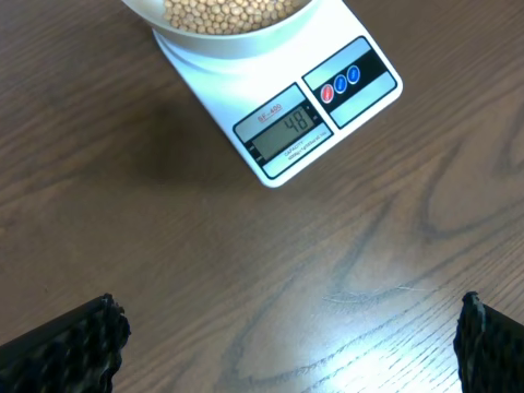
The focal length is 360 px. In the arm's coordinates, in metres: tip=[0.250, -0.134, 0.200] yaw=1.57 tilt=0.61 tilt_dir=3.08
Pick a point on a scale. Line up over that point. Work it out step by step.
Scale: at (289, 98)
Spot straight below the gripper: (282, 274)
Error right in the picture ≈ 0.004 m
Error up in the picture ≈ 0.146 m
Picture right, in the arm's axes = (cos(yaw), sin(yaw)) = (cos(1.57), sin(1.57)) = (0.001, 1.000)
Picture up, in the arm's axes = (-sin(yaw), cos(yaw)) = (-1.000, 0.001)
Move = error right · picture right + error up · picture up = 0.004 · (0.001, 1.000) + 0.146 · (-1.000, 0.001) = (-0.146, 0.004) m
Target = tip + move = (0.250, -0.134) + (-0.146, 0.004) = (0.104, -0.130) m
Length of the move = √((-0.146)² + 0.004²) = 0.146 m
Lined up before moving (within 0.02 m)? 0.146 ≥ 0.02, so no
